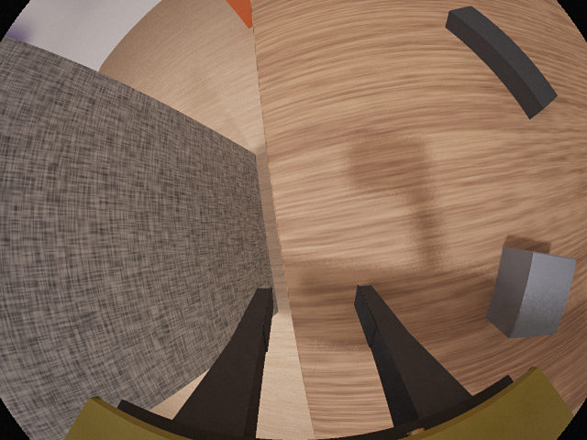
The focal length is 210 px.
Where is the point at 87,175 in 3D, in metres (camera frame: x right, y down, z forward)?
(-0.365, -0.079, 0.247)

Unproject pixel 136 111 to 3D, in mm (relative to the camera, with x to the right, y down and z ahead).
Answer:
(-360, -249, 350)

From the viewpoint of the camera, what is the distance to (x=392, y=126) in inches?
4.33

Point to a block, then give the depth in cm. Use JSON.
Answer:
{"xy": [515, 289], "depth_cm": 6.3}

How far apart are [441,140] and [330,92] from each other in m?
0.077

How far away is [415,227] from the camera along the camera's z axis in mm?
105

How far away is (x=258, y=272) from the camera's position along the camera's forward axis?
77.3cm

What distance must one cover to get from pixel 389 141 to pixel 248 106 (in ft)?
3.359

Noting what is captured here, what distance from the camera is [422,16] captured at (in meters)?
0.096

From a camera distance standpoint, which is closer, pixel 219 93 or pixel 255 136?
pixel 255 136

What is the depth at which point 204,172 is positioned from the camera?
22.70 inches

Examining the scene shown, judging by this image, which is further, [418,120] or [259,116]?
[259,116]

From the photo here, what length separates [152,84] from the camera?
4.330 ft

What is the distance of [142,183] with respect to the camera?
0.372 meters

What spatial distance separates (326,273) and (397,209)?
0.182 feet

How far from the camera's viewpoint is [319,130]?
0.410ft

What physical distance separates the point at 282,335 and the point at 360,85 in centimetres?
96.0

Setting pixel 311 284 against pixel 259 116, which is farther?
pixel 259 116
